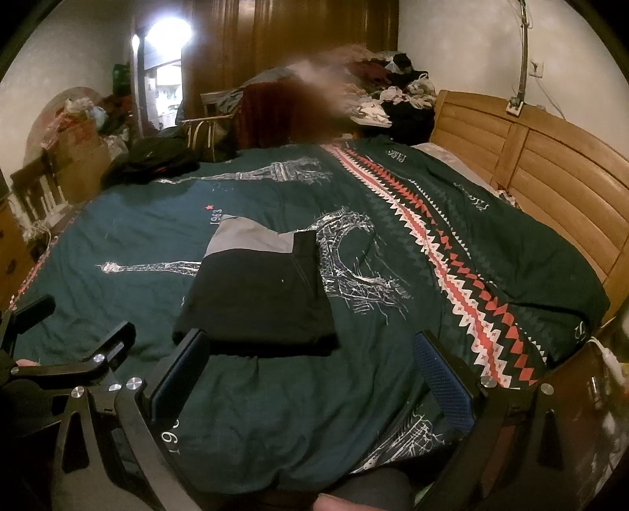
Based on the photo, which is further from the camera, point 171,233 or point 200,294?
point 171,233

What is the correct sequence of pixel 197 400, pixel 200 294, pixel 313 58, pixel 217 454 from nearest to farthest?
1. pixel 217 454
2. pixel 197 400
3. pixel 200 294
4. pixel 313 58

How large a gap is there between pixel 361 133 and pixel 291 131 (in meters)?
0.463

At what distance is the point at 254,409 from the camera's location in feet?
0.926

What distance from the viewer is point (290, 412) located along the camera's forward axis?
0.929ft

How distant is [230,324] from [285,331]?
89mm

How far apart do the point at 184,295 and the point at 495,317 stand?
2.023 ft

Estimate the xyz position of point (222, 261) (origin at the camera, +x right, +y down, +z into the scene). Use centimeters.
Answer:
(-18.4, -0.4, 46.8)

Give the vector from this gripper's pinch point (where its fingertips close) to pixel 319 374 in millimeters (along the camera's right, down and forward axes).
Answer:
(9, 127, 201)

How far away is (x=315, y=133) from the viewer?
1.428 m

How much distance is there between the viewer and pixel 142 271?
473 millimetres

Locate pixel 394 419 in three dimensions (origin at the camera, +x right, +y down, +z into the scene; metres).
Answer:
(0.111, 0.213, 0.267)

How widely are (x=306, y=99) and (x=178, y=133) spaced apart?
827 mm

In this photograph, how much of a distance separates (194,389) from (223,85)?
2197 millimetres

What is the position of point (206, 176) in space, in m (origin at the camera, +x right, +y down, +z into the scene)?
(-0.462, -0.378, 0.931)

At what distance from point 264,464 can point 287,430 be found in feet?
0.200

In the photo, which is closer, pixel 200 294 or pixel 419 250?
pixel 200 294

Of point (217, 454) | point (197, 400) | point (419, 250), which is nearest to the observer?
point (217, 454)

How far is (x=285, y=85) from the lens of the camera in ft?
4.075

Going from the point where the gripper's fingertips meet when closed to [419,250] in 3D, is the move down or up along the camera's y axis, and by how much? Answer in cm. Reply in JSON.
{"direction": "up", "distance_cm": 6.8}

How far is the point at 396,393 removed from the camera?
29.5 centimetres

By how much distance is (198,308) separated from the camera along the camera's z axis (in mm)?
374

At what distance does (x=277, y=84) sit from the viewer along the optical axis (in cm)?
123.3

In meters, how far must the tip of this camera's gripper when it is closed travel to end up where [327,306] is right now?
0.291

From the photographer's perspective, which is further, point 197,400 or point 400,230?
point 400,230

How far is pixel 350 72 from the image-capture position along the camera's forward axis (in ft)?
4.373

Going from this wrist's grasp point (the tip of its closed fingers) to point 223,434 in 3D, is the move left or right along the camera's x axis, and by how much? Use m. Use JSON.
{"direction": "left", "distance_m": 0.121}
